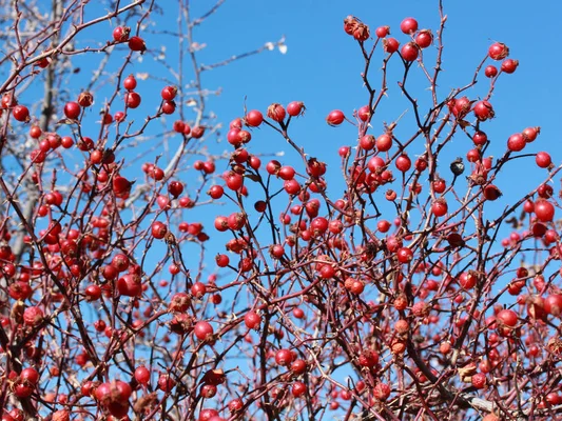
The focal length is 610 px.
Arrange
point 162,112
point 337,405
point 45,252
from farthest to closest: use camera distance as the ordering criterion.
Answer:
point 337,405
point 45,252
point 162,112

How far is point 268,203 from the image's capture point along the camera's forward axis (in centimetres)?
246

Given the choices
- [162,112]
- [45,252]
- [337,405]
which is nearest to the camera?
[162,112]

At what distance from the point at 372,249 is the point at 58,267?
149 cm

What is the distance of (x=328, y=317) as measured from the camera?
2.41m

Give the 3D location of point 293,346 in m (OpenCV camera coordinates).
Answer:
(0.05, 0.54, 2.41)

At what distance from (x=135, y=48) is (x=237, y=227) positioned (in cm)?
107

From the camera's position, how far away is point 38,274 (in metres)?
3.10

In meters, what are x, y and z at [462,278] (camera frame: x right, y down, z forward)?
(0.73, 0.27, 2.44)

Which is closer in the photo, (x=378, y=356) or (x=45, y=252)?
(x=378, y=356)

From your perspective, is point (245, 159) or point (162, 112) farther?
point (162, 112)

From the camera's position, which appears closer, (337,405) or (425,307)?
(425,307)

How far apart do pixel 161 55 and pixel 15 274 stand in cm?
471

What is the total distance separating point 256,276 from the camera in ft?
7.54

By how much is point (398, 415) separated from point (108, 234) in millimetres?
1744

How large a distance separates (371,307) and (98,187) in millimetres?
1945

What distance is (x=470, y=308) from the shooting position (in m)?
2.36

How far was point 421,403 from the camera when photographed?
86.9 inches

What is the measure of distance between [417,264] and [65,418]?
1.36 metres

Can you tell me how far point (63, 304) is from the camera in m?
2.57

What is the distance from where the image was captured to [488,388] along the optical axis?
9.30 ft

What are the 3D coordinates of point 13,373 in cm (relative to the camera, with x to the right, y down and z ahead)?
(-103, 63, 233)

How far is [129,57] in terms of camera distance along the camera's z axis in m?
2.97
